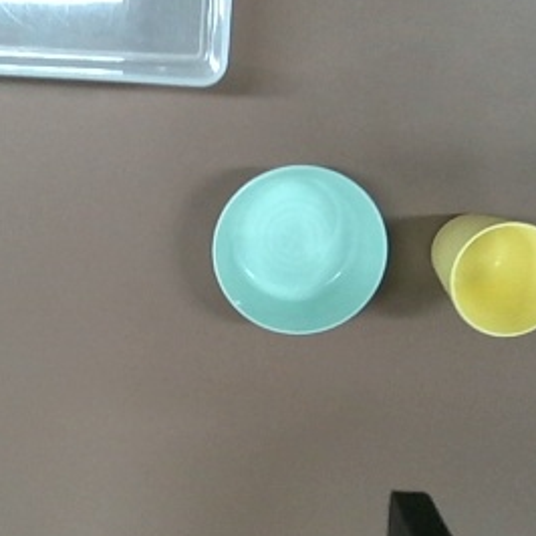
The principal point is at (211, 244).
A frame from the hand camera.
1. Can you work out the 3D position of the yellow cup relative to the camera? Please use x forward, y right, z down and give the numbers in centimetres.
(55.2, 20.6, 1.9)
